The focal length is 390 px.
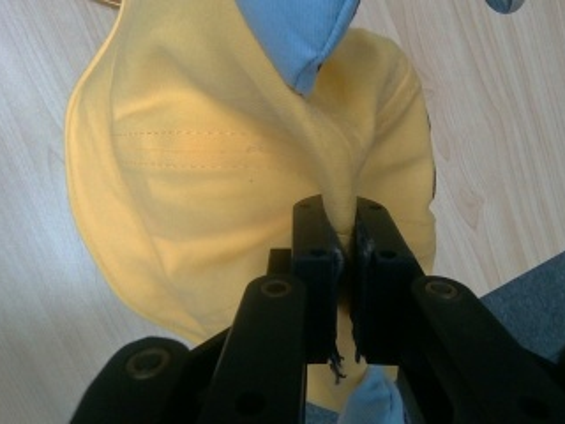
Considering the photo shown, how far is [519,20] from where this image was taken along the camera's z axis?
331 mm

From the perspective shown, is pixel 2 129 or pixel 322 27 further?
pixel 2 129

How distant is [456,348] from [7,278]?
29.5 centimetres

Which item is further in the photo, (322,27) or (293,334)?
(322,27)

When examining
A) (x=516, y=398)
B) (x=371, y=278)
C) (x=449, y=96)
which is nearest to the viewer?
(x=516, y=398)

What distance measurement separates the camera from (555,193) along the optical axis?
353mm

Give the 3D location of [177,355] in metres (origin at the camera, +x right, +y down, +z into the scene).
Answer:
(-0.016, 0.022, 0.060)

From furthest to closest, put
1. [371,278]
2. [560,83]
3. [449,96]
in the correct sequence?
[560,83] > [449,96] > [371,278]

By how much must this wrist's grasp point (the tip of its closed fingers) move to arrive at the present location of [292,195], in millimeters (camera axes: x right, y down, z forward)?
(-10, -12, 12)

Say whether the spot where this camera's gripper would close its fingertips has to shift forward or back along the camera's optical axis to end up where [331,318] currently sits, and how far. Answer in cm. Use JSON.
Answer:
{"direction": "back", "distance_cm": 3.1}

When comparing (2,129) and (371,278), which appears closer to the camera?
(371,278)

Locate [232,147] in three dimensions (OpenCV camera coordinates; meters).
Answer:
(-0.016, -0.021, 0.126)

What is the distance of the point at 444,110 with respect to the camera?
1.054 ft

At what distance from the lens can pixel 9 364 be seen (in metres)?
0.27

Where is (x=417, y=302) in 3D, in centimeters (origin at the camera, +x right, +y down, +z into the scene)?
(2.4, 1.6, 6.8)

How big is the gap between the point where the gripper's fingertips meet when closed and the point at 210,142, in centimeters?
5.0

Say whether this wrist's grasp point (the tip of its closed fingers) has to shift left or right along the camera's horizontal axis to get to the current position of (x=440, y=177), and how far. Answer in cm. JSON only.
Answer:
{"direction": "right", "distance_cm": 12.3}

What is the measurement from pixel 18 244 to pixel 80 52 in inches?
5.33

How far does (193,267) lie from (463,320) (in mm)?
102

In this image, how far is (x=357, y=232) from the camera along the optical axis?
9.5 cm

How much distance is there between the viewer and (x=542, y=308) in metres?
1.11

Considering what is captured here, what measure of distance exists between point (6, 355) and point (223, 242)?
9.00 inches

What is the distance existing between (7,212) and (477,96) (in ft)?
1.22

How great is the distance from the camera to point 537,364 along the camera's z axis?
52 mm

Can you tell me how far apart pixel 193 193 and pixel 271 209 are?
2.9cm

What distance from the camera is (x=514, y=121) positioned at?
0.34m

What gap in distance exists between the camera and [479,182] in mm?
334
